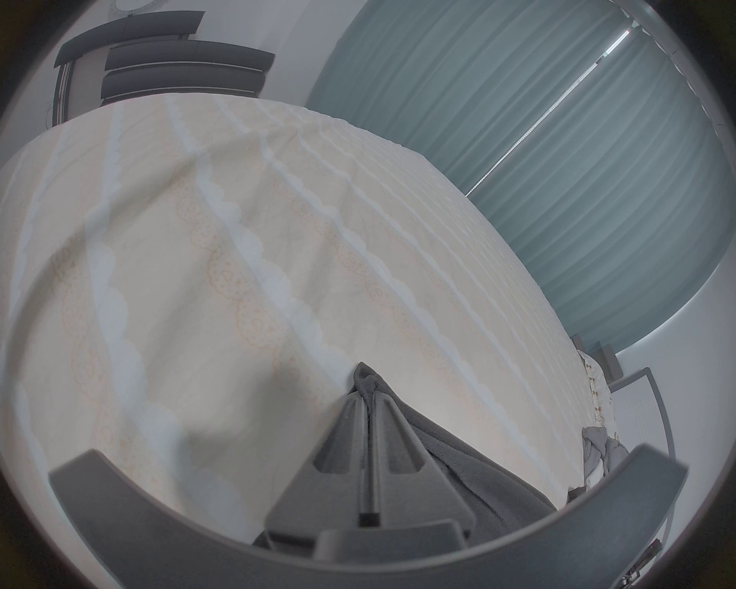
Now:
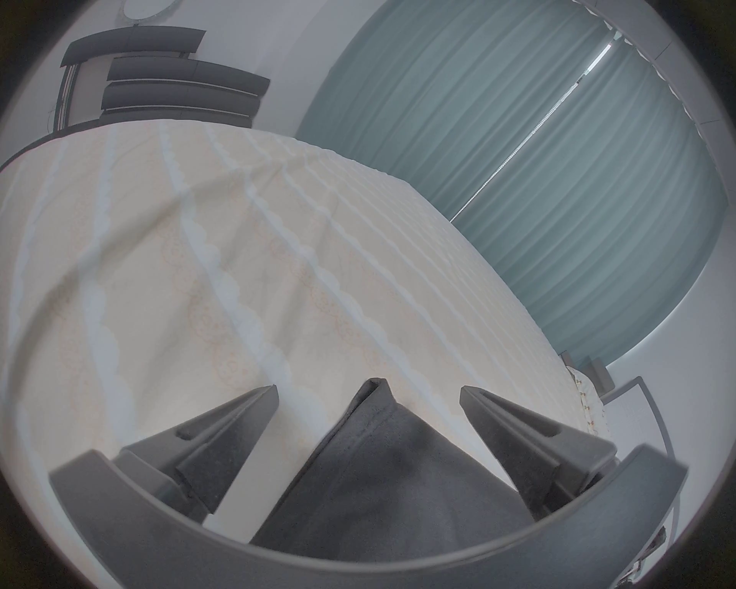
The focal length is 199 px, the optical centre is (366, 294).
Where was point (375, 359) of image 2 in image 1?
[405, 322]
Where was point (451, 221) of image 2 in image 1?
[467, 195]
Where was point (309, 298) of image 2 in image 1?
[336, 257]
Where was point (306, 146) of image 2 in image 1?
[318, 115]
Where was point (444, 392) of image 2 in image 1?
[471, 360]
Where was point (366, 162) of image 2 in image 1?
[378, 135]
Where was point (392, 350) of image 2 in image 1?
[421, 313]
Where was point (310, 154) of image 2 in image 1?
[324, 122]
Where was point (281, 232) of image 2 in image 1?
[303, 192]
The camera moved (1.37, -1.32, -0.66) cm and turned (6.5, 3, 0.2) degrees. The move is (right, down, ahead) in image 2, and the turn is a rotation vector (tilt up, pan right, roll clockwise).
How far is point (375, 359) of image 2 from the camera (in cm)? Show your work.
In image 1: (405, 322)
Lens distortion: small
Without the rotation = (405, 322) rotated by (-6.5, -3, -0.2) degrees = (395, 345)
Disparity in x = 395 − 375 = 20 px
Pixels from centre = 395 − 366 = 29 px
Depth = (focal length × move right − pixels from centre × move ahead) ÷ disparity = (199 × 1.37 − 29 × (-0.66)) ÷ 20 = (272.63 − (-19.14)) ÷ 20 = 291.77 ÷ 20 = 14.6 cm
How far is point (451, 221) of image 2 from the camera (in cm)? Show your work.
In image 1: (467, 195)
Lens distortion: too large to triangulate
Depth ≈ 121.7 cm
